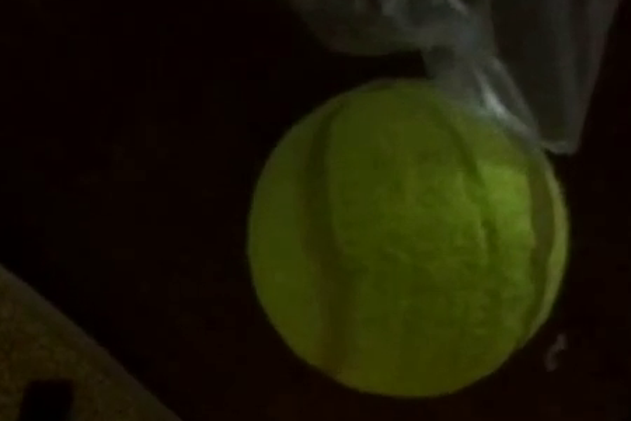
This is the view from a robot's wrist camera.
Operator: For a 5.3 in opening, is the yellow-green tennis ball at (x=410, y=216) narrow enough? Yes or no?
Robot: yes
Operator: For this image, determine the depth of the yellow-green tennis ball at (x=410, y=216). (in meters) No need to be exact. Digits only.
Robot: 0.18
